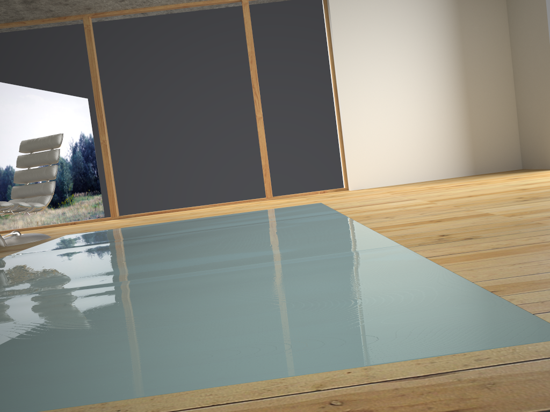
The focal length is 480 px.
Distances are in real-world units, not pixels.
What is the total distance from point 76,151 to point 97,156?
10.0 inches

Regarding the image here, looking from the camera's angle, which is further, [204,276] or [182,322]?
[204,276]

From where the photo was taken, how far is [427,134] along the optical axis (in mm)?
5699

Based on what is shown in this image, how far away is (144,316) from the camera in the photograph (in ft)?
4.69

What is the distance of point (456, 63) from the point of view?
567cm

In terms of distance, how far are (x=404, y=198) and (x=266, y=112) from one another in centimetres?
237

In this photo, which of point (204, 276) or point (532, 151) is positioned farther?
point (532, 151)

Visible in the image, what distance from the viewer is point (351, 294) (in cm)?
140

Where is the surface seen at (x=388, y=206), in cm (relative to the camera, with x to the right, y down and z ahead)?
(85, 11, 357)

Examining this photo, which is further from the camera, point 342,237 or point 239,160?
point 239,160

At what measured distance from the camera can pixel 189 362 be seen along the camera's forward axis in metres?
1.03

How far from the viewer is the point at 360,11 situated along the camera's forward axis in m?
5.60

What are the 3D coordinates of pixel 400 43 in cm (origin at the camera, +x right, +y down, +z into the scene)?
(148, -176, 563)

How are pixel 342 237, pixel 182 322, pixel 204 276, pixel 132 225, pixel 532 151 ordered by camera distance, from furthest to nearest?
pixel 532 151, pixel 132 225, pixel 342 237, pixel 204 276, pixel 182 322

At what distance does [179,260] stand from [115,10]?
14.2 ft

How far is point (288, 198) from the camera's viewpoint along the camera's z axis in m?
5.75

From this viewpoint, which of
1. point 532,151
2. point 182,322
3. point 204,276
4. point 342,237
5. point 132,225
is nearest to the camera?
point 182,322

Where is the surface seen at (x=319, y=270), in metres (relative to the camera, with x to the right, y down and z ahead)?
(0.16, 0.29, 1.76)

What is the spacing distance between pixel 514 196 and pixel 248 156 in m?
3.25

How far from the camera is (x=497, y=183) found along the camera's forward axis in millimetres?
4288

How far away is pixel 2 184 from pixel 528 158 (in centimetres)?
625

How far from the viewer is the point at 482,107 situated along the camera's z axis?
5.71m

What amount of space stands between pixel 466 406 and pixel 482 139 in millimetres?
5549
